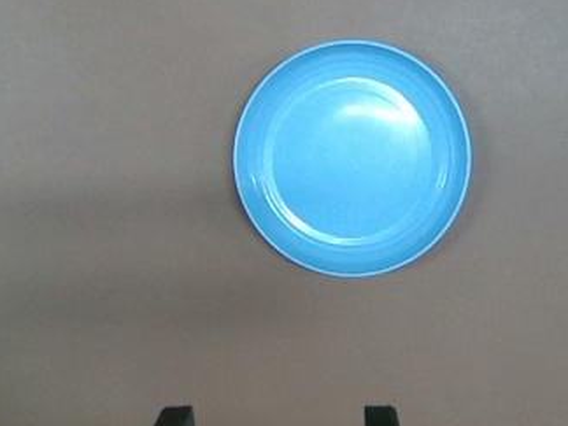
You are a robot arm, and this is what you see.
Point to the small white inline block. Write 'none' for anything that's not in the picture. none
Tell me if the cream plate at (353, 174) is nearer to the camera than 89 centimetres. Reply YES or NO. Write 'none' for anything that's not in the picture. none
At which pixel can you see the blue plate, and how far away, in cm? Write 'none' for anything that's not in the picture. (353, 158), 57.9 centimetres
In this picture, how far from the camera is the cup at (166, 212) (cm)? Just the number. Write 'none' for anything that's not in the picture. none
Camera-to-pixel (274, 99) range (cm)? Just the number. 57.2
